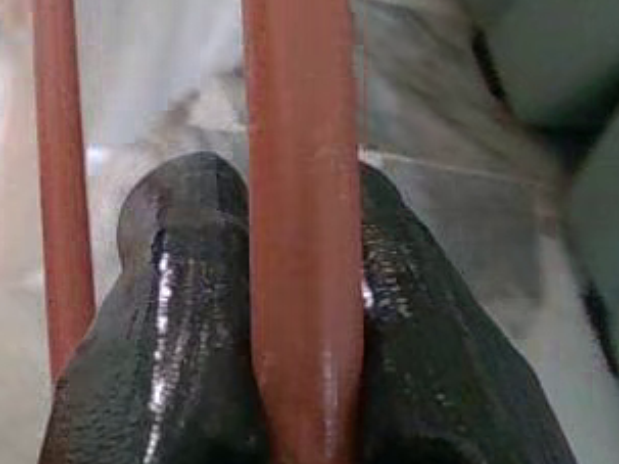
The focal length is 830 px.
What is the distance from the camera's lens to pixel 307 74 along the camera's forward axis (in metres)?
0.064

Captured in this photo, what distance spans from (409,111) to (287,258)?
42.41 inches

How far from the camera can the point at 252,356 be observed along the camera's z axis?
0.065 meters

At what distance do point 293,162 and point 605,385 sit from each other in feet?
3.257

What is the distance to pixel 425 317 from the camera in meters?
0.067

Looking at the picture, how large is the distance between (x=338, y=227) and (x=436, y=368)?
0.012m

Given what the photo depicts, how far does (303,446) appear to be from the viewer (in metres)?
0.063

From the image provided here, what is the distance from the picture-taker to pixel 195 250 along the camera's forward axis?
2.76 inches

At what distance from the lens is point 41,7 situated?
0.414 ft

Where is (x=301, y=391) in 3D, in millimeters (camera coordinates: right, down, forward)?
(-1, 12, 63)

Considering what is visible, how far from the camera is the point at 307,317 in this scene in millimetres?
63

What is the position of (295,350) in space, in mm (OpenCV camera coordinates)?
(-1, 9, 63)

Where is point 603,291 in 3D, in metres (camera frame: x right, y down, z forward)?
(0.320, 0.063, 0.973)

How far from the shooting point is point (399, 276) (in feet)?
0.231

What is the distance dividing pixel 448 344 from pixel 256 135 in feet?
0.070

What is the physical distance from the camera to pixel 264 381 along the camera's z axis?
6.3 cm

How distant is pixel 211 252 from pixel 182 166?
0.76 inches
